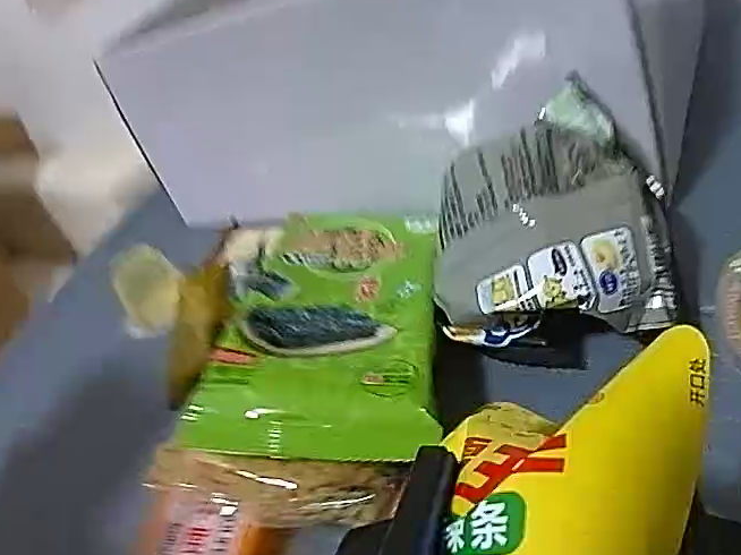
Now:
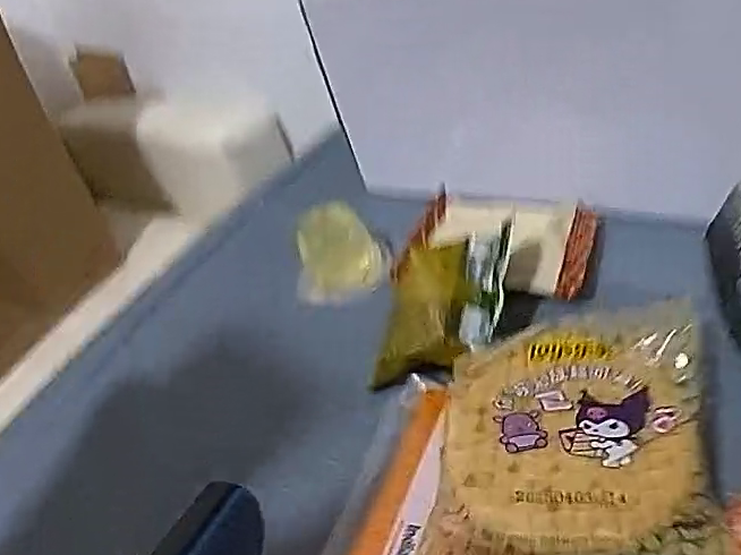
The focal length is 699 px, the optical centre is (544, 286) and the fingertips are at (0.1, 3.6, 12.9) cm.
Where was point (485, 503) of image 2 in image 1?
[226, 499]
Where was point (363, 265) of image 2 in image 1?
[171, 298]
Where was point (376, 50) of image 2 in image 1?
[165, 97]
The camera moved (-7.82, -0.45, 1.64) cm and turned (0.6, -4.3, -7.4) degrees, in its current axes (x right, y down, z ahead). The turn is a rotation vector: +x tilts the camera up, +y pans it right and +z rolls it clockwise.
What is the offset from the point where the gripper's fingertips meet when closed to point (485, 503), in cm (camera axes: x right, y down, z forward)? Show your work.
Same point in image 1: (226, 499)
Lens distortion: too large to triangulate
Depth: about 17.6 cm
Right of the camera: about -1.5 cm
Down from the camera: about 5.7 cm
From the fingertips = (right, down, depth) - fingertips = (-1.5, 5.7, 17.6) - (0.1, 3.6, 12.9) = (-1.6, 2.1, 4.7) cm
Between the fingers? no
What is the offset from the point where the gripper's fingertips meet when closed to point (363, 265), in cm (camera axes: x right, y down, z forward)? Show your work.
Same point in image 1: (171, 298)
Lens distortion: too large to triangulate
Depth: about 31.0 cm
Right of the camera: about -8.2 cm
Down from the camera: about -1.0 cm
From the fingertips = (right, down, depth) - fingertips = (-8.2, -1.0, 31.0) - (0.1, 3.6, 12.9) = (-8.3, -4.6, 18.1) cm
Between the fingers? no
